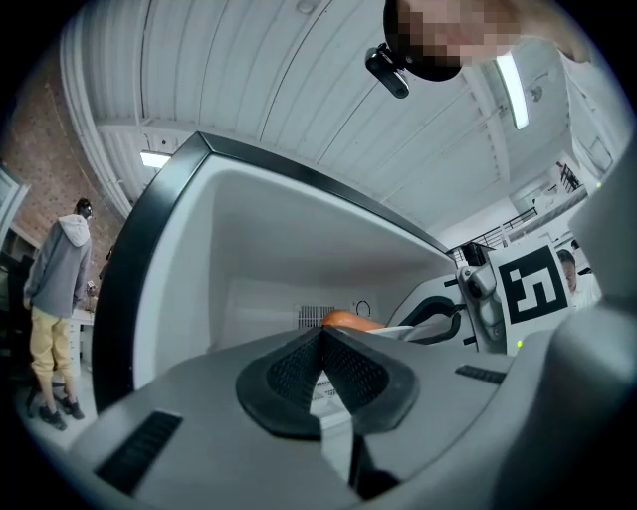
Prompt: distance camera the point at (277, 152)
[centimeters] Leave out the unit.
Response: 144.5

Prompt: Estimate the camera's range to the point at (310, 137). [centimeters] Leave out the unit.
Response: 141.7

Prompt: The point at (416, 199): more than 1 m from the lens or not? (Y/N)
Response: Y.

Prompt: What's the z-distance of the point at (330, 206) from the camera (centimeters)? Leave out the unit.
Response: 11.0

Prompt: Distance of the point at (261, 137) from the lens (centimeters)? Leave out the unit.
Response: 136.1

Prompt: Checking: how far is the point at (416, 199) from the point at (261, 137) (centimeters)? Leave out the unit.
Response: 252.9

